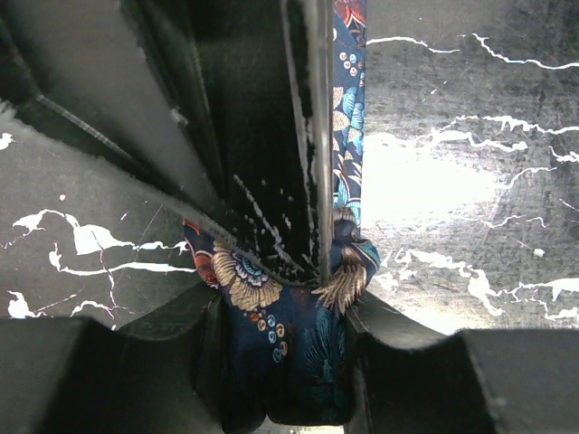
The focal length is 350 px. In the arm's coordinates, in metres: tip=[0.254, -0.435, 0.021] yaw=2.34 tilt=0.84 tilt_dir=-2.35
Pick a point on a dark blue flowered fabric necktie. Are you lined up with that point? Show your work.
Dark blue flowered fabric necktie: at (288, 374)
Spot straight below the gripper: (286, 266)
Error right in the image ≈ 0.002 m
Error up in the image ≈ -0.023 m
Image right, in the arm's axes = (cos(yaw), sin(yaw)) = (cos(2.34), sin(2.34)) = (-0.696, 0.718)
Image up, in the arm's axes = (-sin(yaw), cos(yaw)) = (-0.718, -0.696)
Move = error right × image right + error up × image up = 0.002 × (-0.696, 0.718) + (-0.023) × (-0.718, -0.696) = (0.015, 0.017) m
Target = tip + move = (0.254, -0.435) + (0.015, 0.017) = (0.269, -0.418) m
Length of the move = √(0.015² + 0.017²) = 0.023 m
Lined up (within 0.02 m)? 0.023 ≥ 0.02, so no
